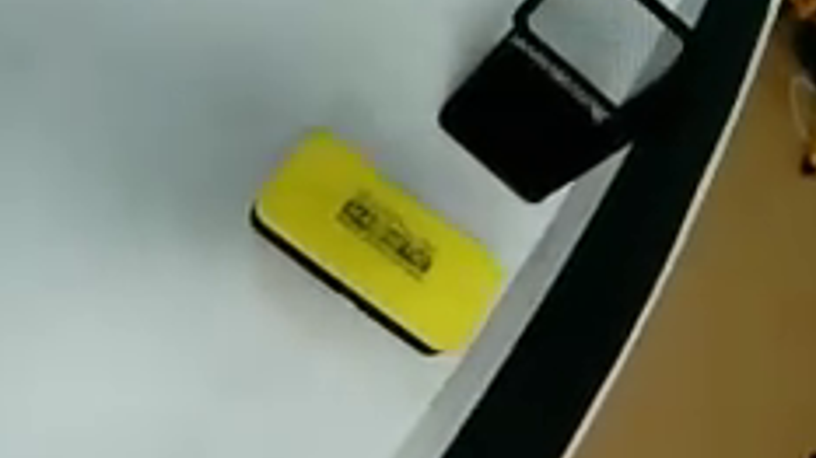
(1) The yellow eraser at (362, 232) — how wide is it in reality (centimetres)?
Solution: approximately 5.3 cm
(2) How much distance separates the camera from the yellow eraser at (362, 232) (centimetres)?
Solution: approximately 31.7 cm
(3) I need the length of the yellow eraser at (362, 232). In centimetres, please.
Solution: approximately 11.1 cm
